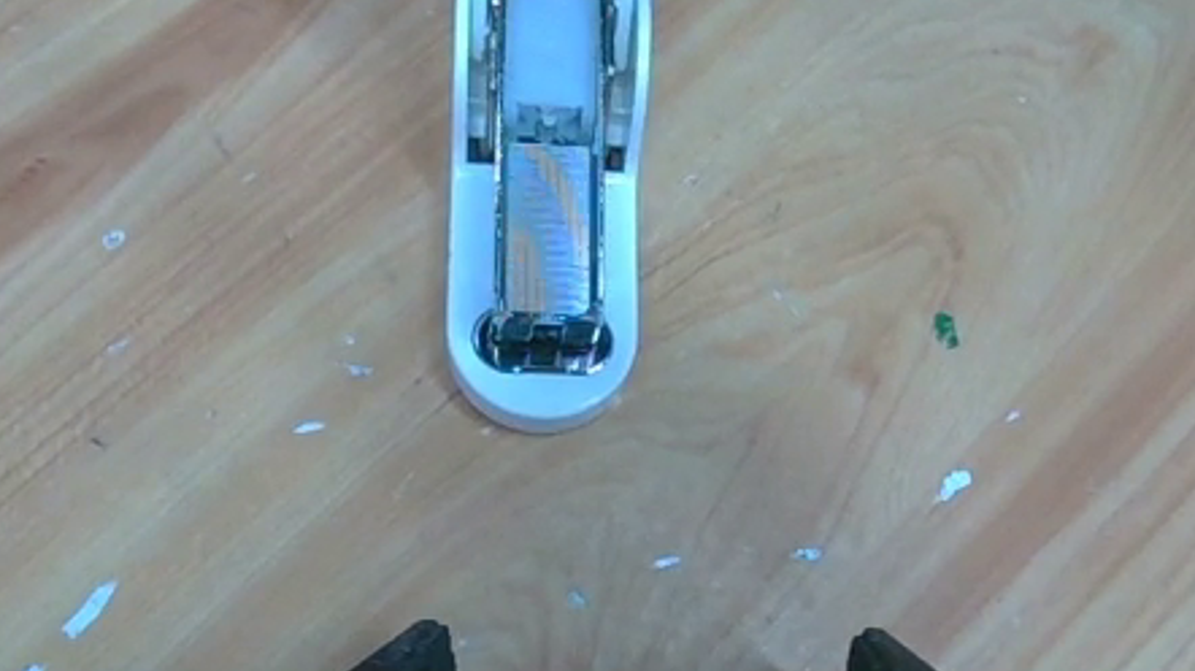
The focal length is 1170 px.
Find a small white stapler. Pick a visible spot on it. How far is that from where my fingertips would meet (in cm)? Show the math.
Where the fingertips would meet: at (647, 653), depth ≈ 14.9 cm
Small white stapler: at (550, 104), depth ≈ 16.5 cm
Forward = object depth − fingertip depth = 16.5 − 14.9 = 1.6 cm
Right of the fingertips ≈ -1.4 cm
Down from the fingertips ≈ -7.5 cm
Distance = √(forward² + right² + down²) = √(1.6² + (-1.4)² + (-7.5)²) = 7.8 cm
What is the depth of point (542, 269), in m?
0.17
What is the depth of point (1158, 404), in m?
0.19
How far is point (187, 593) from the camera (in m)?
0.16
